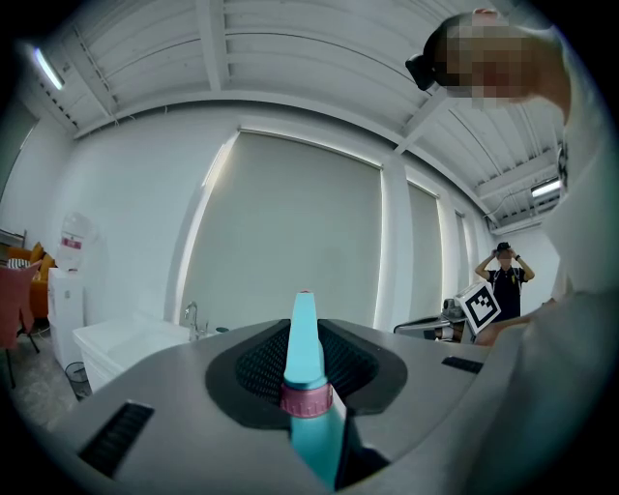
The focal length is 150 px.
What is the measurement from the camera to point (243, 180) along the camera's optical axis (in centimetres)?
106.0

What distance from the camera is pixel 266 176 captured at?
1.106 m

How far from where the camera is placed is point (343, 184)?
124.9 cm

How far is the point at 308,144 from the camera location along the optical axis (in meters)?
1.244

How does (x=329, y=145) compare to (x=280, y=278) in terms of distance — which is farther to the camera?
(x=329, y=145)

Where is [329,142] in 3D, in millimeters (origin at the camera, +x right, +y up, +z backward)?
(201, 1024, -1233)

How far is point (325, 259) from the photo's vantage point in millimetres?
1090

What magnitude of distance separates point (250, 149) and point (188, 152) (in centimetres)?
53.3

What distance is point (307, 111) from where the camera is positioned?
1.135m

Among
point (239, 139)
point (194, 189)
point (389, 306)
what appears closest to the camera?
point (194, 189)

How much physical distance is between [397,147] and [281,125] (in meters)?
1.185

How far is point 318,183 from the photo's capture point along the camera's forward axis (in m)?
1.194

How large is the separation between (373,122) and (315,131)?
0.553 metres

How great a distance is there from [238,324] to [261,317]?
0.559 feet

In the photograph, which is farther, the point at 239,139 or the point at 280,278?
the point at 239,139

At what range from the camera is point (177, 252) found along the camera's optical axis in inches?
30.22

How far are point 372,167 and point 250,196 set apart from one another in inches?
50.07

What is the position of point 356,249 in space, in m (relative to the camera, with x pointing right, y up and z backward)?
(0.390, -0.018, -1.160)

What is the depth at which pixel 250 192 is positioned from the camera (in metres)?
1.055

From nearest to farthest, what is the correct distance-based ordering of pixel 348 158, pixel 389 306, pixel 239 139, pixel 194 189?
pixel 194 189 → pixel 389 306 → pixel 239 139 → pixel 348 158

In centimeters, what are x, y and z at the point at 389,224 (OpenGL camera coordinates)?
(71.7, 20.4, -119.5)

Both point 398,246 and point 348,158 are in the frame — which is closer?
point 398,246

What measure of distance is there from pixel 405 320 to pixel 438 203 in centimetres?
160.3
